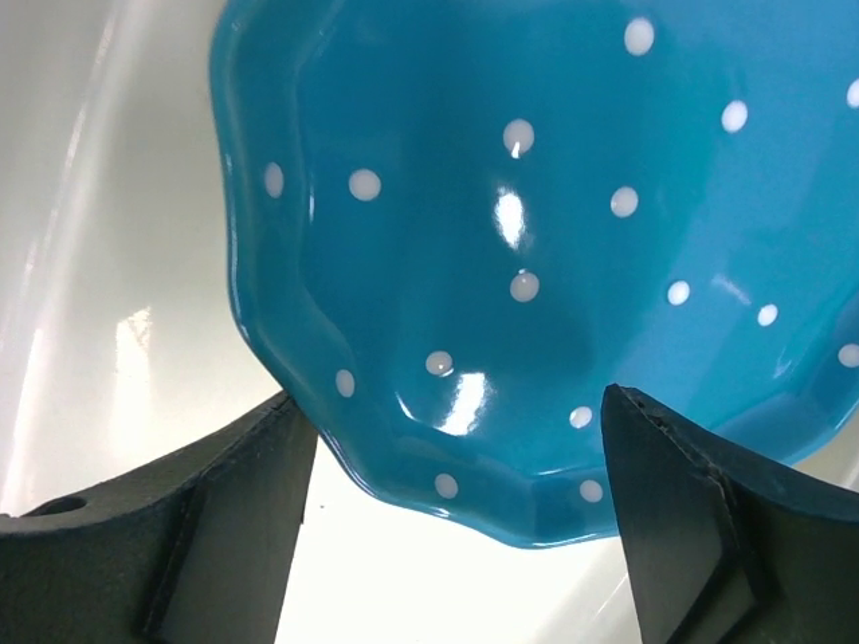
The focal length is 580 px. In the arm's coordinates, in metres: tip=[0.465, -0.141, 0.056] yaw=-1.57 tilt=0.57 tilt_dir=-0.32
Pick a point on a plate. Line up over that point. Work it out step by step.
Plate: at (573, 195)
Going straight down, the gripper lands at: (463, 384)
Offset right in the image ~ 0.027 m
Offset up in the image ~ 0.050 m
Image right, in the arm's axes = (cos(yaw), sin(yaw)) = (cos(-1.57), sin(-1.57)) = (0.001, -1.000)
Image up, in the arm's axes = (-sin(yaw), cos(yaw)) = (1.000, 0.001)
Move = offset right * image right + offset up * image up = 0.027 * (0.001, -1.000) + 0.050 * (1.000, 0.001) = (0.050, -0.027) m
Goal = tip + move = (0.465, -0.141) + (0.050, -0.027) = (0.515, -0.168) m
Length of the move = sqrt(0.050**2 + (-0.027)**2) = 0.057 m
Already lined up (within 0.02 m)? 0.057 >= 0.02, so no
